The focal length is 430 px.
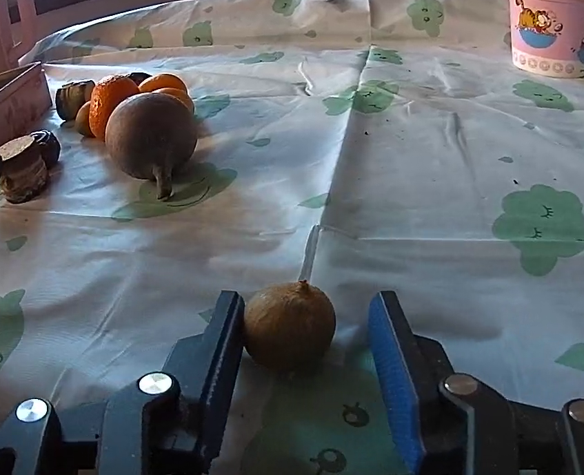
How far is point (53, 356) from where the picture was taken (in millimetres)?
122

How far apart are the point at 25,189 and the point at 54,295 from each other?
0.340 feet

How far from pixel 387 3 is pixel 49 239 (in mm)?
446

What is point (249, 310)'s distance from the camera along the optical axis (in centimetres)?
10.9

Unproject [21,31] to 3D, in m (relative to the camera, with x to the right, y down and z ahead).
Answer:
(-0.420, -0.300, 0.493)

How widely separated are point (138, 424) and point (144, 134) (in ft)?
0.514

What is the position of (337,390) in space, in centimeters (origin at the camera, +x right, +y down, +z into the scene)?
(1.2, 4.1, 10.8)

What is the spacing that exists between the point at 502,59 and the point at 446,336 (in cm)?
37.6

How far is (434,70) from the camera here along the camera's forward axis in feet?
1.125

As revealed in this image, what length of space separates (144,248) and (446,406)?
0.133 meters

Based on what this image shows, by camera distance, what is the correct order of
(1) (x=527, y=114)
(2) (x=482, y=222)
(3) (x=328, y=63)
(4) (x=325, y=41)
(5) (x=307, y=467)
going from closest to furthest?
1. (5) (x=307, y=467)
2. (2) (x=482, y=222)
3. (1) (x=527, y=114)
4. (3) (x=328, y=63)
5. (4) (x=325, y=41)

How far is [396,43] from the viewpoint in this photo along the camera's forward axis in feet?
1.392

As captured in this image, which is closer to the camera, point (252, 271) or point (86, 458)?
point (86, 458)

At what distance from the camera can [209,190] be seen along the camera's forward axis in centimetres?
20.3

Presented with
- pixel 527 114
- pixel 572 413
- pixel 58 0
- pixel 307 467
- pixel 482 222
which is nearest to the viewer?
pixel 572 413

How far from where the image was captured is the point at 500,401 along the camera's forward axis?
0.070m

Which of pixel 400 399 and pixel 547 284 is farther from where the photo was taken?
pixel 547 284

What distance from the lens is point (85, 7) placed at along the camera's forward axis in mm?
1246

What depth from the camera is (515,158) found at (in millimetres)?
203

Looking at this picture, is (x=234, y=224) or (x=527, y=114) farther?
(x=527, y=114)

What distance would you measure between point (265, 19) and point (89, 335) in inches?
17.89

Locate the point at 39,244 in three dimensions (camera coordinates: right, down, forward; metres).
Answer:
(-0.120, 0.006, 0.176)

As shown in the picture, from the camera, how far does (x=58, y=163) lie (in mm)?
251
